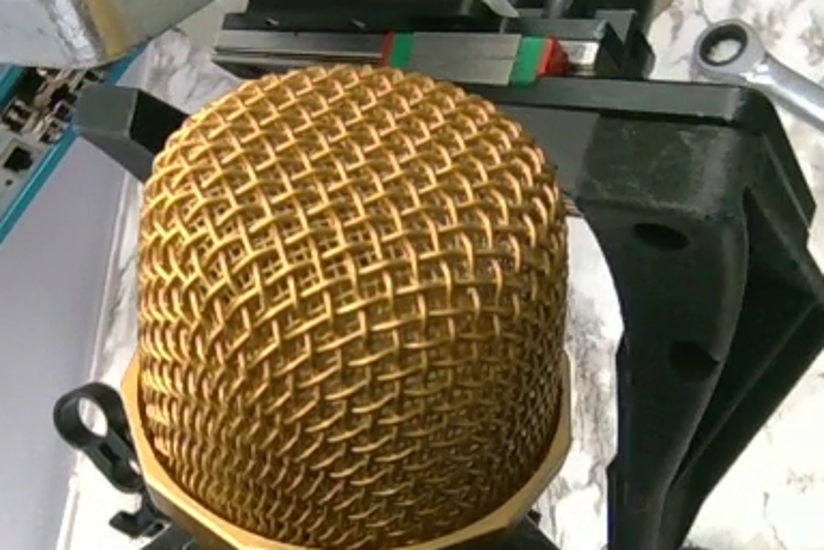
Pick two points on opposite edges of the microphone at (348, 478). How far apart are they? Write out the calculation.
Real span ≈ 4.5 cm
Endpoints: (144, 478), (550, 478)
Apparent span = 550 − 144 = 406 px
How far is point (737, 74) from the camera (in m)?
0.504
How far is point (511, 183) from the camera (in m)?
0.081
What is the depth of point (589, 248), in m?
0.532
